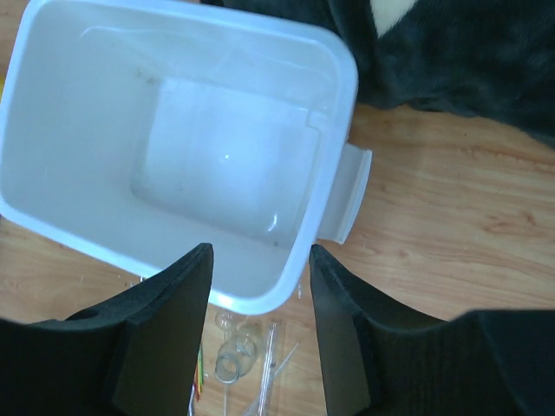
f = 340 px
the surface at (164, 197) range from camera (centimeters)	49
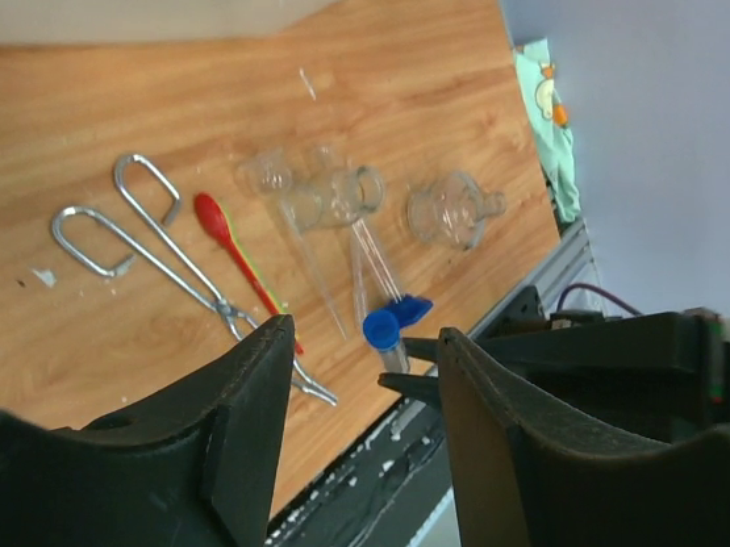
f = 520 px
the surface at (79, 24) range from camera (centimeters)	27
